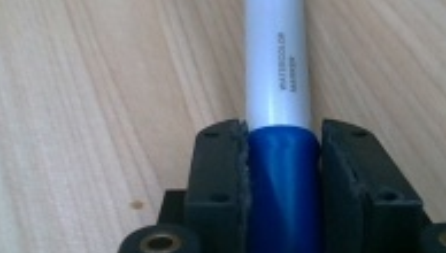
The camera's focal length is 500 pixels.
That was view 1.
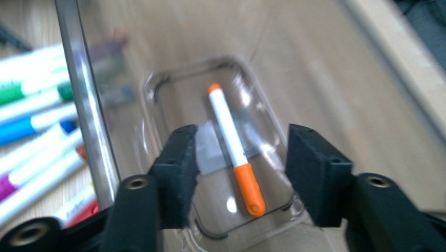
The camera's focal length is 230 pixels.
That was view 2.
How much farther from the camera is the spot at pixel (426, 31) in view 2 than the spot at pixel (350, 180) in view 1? 1218 mm
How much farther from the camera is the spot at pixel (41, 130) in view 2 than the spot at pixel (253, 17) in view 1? 98 mm
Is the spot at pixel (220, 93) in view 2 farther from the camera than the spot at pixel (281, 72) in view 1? Yes
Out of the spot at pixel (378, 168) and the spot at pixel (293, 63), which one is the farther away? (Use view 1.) The spot at pixel (293, 63)
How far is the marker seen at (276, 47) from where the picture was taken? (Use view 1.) 103 mm
